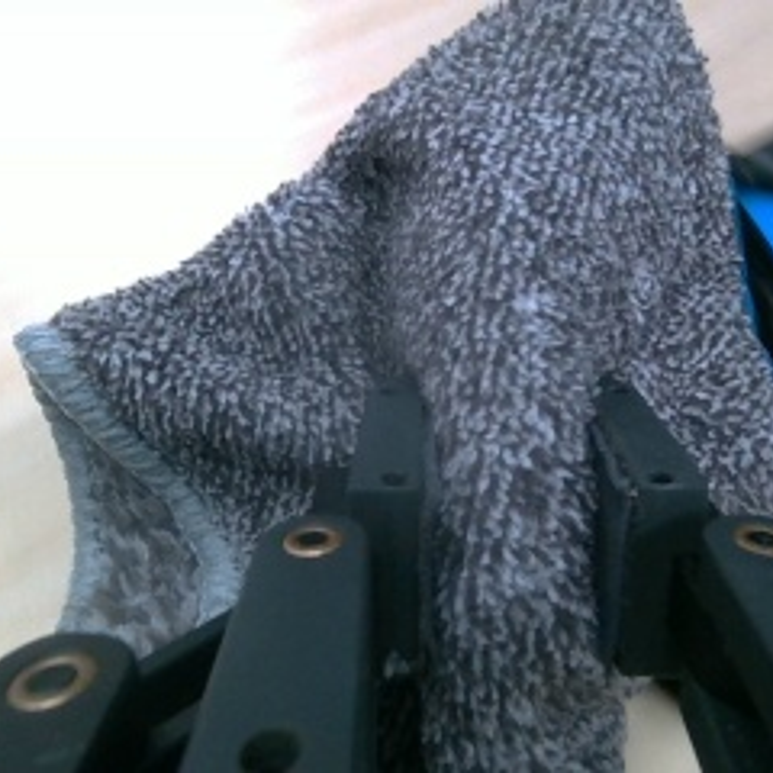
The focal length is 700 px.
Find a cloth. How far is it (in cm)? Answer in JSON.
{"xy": [507, 323], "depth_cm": 8.5}
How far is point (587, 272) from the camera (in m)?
0.093
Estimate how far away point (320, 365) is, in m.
0.109
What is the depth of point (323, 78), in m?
0.279
